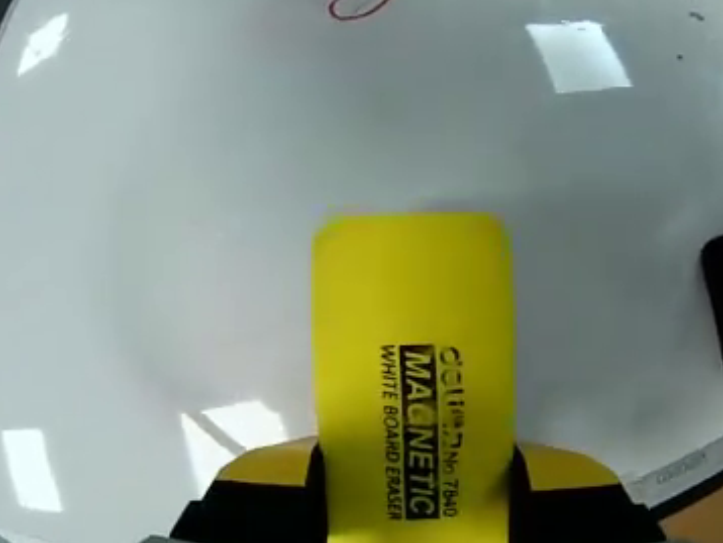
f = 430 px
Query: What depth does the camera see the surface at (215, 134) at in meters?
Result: 0.190 meters
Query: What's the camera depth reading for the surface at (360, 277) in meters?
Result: 0.096 meters
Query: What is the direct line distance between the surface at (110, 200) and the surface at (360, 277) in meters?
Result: 0.167 meters
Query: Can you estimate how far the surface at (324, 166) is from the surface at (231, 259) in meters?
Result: 0.056 meters
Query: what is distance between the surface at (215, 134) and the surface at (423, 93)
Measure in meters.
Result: 0.100 meters
